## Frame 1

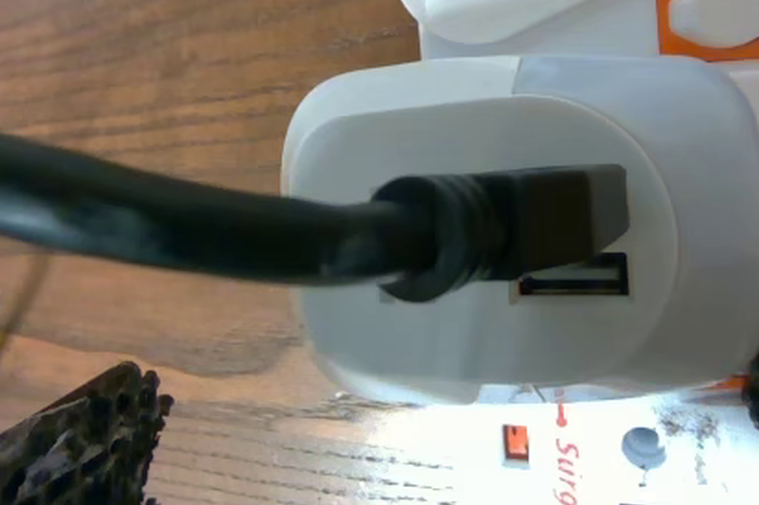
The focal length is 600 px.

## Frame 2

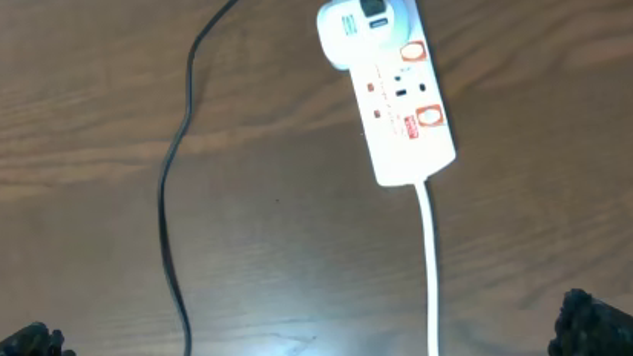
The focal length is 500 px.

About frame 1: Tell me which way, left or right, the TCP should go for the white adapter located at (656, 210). Right
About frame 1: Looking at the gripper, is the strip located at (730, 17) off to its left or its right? Right
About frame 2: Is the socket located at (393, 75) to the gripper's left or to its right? Right
